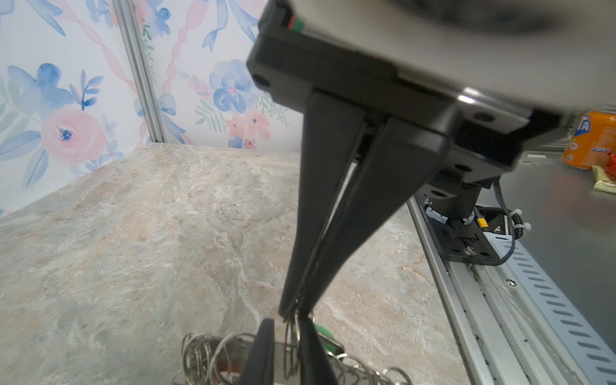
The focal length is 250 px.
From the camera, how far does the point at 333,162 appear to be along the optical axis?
3.26 inches

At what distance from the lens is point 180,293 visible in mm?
287

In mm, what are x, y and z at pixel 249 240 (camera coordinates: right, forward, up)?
(-91, 370, -68)

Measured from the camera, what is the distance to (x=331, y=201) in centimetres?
8.5

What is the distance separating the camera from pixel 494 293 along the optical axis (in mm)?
316

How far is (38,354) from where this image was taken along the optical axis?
0.221 metres

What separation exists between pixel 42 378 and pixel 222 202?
29.7cm

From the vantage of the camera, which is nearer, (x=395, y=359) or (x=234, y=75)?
(x=395, y=359)

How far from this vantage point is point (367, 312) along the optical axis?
0.927 feet

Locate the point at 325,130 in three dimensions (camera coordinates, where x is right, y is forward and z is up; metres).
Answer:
(0.005, 0.081, 0.019)

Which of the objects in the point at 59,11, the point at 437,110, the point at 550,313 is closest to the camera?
the point at 437,110

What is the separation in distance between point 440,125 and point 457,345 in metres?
0.283

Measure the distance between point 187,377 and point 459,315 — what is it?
0.954ft

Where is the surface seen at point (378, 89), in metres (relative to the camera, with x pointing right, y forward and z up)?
(0.021, 0.078, 0.030)

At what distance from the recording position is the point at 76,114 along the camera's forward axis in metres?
0.528

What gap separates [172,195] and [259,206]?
0.594 ft

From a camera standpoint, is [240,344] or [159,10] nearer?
[240,344]

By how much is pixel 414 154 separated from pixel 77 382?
32.1 cm

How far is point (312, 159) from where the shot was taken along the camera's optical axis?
0.084 metres

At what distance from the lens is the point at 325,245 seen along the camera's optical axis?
0.291 feet

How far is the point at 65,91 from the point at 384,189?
2.421 ft

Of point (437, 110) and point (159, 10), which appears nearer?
point (437, 110)

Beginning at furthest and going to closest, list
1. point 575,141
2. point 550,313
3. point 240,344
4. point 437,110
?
point 575,141
point 550,313
point 240,344
point 437,110
